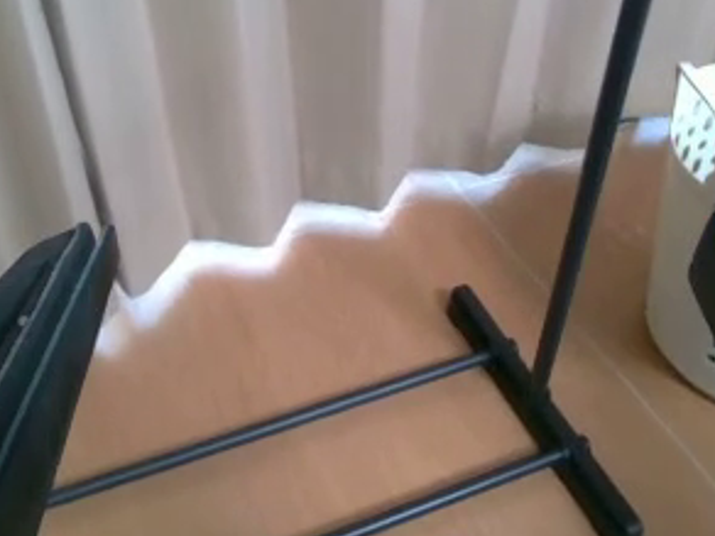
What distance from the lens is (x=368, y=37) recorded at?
40.46 inches

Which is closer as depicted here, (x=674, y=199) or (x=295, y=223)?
(x=674, y=199)

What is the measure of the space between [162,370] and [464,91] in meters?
0.592

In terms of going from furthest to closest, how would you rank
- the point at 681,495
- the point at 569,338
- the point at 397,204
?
1. the point at 397,204
2. the point at 569,338
3. the point at 681,495

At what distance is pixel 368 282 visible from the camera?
45.77 inches

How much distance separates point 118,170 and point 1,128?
5.60 inches

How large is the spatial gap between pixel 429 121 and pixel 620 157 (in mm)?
399

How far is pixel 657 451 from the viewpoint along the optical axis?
3.145ft

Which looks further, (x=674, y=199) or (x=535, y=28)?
(x=535, y=28)

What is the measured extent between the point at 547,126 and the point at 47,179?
31.39 inches

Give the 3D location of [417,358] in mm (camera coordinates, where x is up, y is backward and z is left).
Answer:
(-119, -1060, -78)

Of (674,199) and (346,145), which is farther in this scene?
(346,145)

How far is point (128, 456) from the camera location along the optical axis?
3.099ft

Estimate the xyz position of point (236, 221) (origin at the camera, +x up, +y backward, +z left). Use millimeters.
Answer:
(66, -1130, 172)

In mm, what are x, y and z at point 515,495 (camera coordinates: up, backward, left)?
(-260, -914, -180)

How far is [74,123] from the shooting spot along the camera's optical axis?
0.903m

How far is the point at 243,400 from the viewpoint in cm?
100.7

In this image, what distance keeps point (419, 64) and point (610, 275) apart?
1.363 ft

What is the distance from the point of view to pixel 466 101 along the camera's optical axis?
1205 millimetres

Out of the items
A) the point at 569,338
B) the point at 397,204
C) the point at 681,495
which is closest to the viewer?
the point at 681,495

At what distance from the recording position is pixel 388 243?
48.29 inches

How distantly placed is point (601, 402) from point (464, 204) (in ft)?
1.378

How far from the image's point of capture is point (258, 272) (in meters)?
1.173
